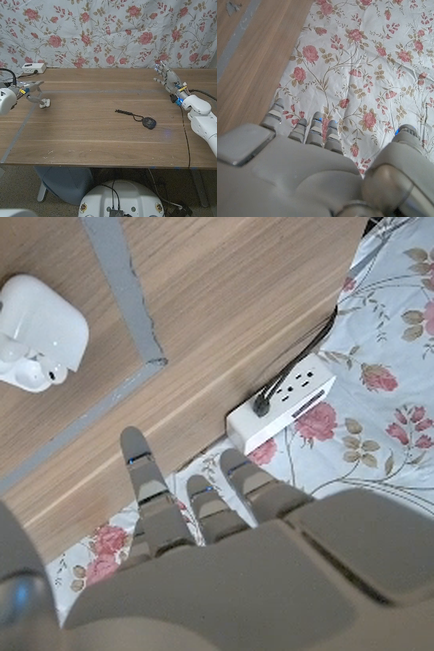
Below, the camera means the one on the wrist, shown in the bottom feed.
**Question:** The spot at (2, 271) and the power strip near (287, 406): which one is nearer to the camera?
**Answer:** The spot at (2, 271) is the nearer one.

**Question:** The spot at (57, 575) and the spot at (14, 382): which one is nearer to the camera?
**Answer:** The spot at (14, 382) is the nearer one.

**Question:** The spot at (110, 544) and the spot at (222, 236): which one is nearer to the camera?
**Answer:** The spot at (222, 236) is the nearer one.

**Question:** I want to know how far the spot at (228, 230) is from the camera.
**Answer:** It's roughly 24.4 cm from the lens.

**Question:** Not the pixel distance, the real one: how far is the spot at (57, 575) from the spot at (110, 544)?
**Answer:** Looks like 9.9 cm.

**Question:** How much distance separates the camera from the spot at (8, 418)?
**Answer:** Roughly 22.5 cm from the viewpoint.

